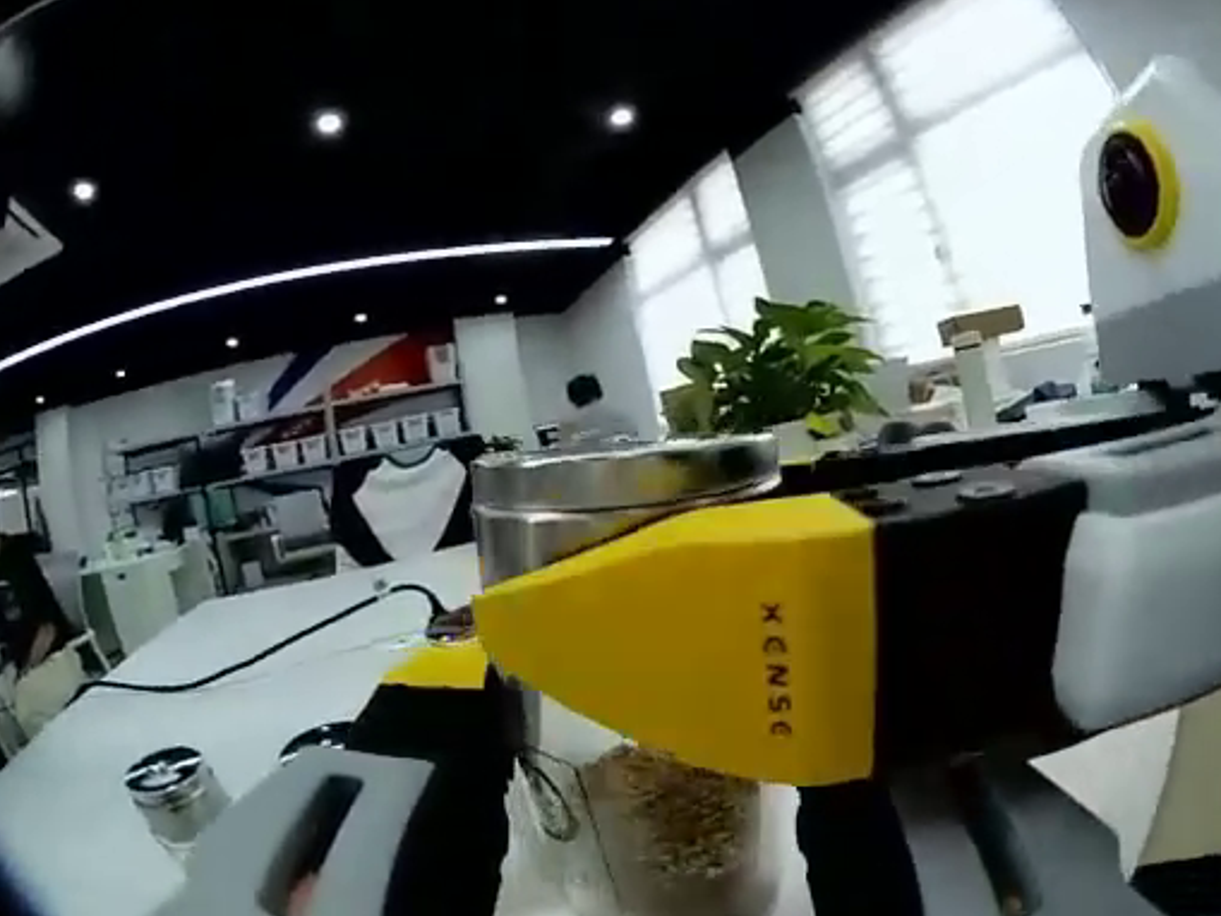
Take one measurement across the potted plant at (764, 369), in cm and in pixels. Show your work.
Physical span ≈ 35.4 cm
Endpoints: (692, 350), (871, 398)
Span in pixels = √((871 - 692)² + (398 - 350)²) = 185 px
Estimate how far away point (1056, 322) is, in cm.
158.6
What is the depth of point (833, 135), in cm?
235.3
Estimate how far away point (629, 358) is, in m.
4.76
